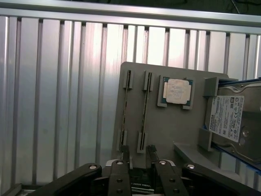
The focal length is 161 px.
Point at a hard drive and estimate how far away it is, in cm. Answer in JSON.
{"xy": [228, 118], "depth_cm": 23.4}
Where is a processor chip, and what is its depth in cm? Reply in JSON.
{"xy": [177, 91], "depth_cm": 28.8}
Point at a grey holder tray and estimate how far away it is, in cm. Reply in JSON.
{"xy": [171, 130], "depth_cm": 30.2}
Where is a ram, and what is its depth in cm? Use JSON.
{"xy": [143, 110], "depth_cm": 29.8}
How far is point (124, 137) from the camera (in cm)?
28.0
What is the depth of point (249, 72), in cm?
31.4
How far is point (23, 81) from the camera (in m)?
0.298
